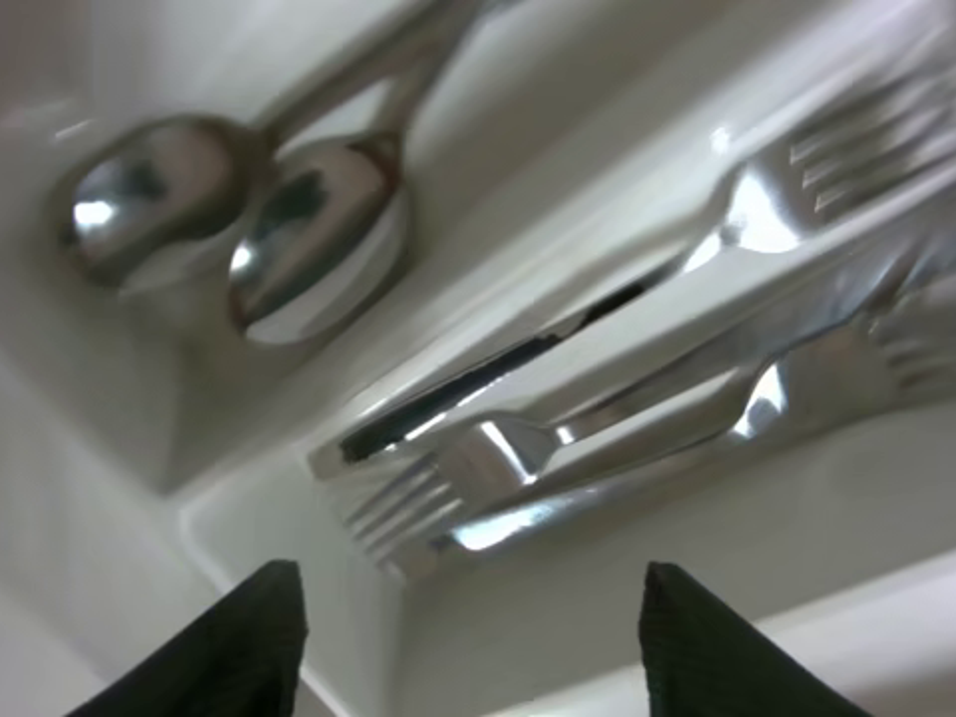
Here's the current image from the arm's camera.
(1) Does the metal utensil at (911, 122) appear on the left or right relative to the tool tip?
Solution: right
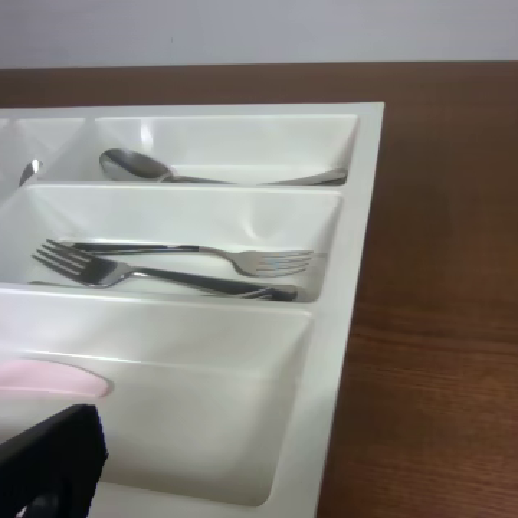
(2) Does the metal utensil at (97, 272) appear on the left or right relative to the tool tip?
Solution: left
